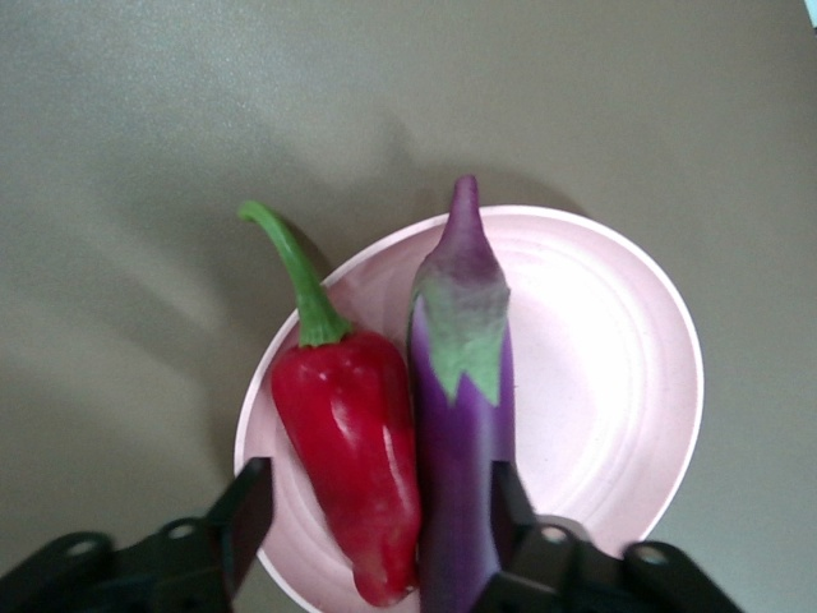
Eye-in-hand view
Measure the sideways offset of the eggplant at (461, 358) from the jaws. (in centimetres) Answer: It comes to 2.6 centimetres to the right.
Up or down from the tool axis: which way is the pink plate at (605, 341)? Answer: It's up in the gripper's frame.
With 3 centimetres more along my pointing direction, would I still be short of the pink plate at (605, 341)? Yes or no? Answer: Yes
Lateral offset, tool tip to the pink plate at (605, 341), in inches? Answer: 3.8 inches to the right, more or less.
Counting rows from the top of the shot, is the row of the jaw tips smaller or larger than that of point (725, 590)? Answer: The row number is smaller for the jaw tips.
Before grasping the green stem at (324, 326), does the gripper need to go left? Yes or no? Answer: Yes
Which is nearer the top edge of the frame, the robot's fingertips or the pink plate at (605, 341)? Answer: The pink plate at (605, 341) is closer to the top edge than the robot's fingertips.
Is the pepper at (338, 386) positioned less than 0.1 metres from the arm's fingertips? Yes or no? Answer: Yes
